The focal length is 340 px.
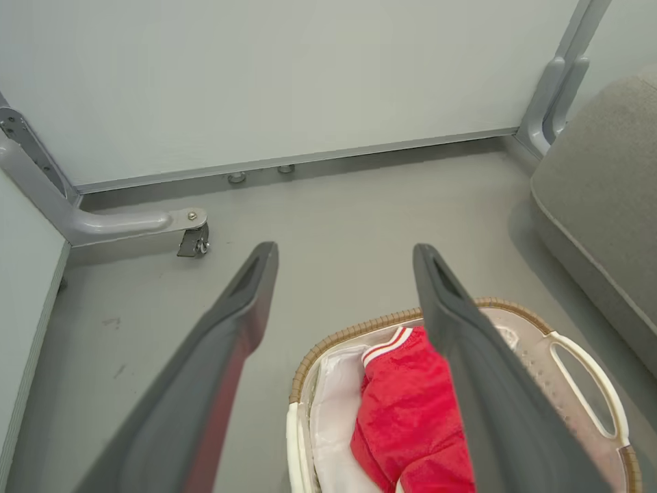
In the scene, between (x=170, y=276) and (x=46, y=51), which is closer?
(x=46, y=51)

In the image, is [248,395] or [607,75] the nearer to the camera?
[248,395]

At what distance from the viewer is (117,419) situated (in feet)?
1.465

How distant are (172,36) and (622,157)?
2.068 feet

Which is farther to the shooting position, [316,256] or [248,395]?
[316,256]

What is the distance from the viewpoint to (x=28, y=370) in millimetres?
398

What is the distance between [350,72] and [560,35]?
17.00 inches

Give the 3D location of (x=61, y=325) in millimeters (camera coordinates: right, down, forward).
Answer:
(-423, 126, 529)

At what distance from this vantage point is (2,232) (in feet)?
1.291

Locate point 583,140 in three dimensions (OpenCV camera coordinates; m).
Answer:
(0.362, -0.150, 0.449)

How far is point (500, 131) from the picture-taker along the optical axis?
0.759m

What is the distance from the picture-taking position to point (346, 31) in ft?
1.694

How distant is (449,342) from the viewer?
0.080 m

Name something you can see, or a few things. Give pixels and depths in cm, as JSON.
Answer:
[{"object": "red clothing", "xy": [404, 411], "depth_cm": 33.8}]

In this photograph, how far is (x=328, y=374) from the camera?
0.357m

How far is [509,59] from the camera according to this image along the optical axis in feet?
2.043

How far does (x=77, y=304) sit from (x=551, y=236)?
2.605 ft
